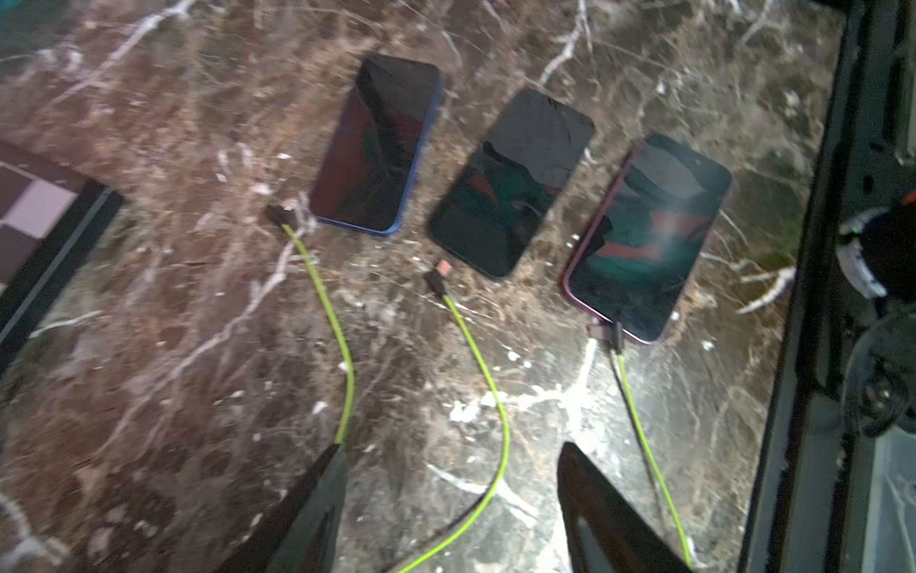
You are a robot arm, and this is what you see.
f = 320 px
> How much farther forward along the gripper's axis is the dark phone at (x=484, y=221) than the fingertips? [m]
About 0.163 m
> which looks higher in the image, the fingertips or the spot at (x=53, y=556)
The fingertips
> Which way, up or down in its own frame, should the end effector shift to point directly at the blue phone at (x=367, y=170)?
Up
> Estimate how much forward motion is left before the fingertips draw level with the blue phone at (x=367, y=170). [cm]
About 19.1 cm
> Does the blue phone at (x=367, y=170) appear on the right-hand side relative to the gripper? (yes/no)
No
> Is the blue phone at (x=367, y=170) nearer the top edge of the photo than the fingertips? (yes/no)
Yes
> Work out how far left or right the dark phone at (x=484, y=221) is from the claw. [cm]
2.5 cm to the right
